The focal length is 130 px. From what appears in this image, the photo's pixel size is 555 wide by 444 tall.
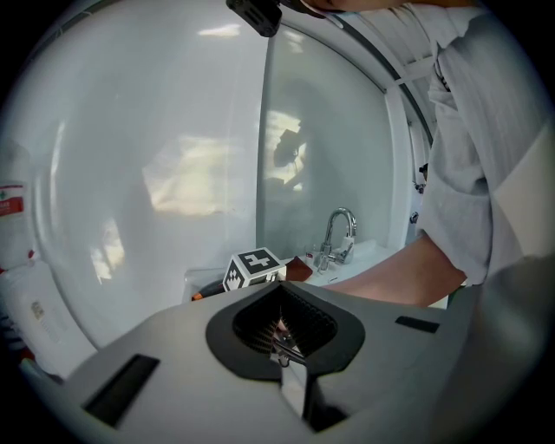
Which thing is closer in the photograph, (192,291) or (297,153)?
(192,291)

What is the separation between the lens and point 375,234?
1.114 metres

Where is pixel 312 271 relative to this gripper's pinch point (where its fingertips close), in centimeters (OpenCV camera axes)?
(13.2, 15.8, 38.7)

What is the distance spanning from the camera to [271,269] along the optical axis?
0.186 meters

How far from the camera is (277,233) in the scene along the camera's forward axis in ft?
2.174

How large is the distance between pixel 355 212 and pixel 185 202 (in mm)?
1046

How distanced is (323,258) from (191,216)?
0.514 meters

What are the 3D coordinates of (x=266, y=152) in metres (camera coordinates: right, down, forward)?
(-0.053, -0.320, 0.579)

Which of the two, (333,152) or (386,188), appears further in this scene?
(386,188)

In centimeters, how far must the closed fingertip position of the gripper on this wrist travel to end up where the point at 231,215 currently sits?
34.5

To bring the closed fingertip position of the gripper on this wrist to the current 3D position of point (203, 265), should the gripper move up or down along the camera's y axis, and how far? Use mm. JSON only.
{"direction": "down", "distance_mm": 103}

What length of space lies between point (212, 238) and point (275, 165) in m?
0.435

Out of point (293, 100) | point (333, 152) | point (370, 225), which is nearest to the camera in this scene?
point (293, 100)

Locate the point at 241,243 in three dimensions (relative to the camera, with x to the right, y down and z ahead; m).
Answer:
(-0.125, 0.082, 0.437)

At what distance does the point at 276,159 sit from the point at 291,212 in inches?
11.15

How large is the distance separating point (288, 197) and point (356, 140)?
0.760 m

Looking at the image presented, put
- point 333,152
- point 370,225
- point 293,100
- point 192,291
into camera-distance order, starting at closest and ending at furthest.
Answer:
point 192,291 < point 293,100 < point 333,152 < point 370,225

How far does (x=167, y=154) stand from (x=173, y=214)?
18.3cm

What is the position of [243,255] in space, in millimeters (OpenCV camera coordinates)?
(-56, 58, 203)

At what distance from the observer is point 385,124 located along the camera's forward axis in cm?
102.8

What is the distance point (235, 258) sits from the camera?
0.627 feet

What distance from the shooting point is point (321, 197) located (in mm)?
746

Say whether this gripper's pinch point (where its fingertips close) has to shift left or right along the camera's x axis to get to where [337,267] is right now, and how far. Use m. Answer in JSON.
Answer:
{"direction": "right", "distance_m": 0.261}

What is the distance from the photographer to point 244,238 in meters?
0.439

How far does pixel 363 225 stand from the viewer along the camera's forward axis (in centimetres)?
99.1

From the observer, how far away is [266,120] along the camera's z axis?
551 millimetres

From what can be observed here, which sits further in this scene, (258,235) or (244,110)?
(258,235)
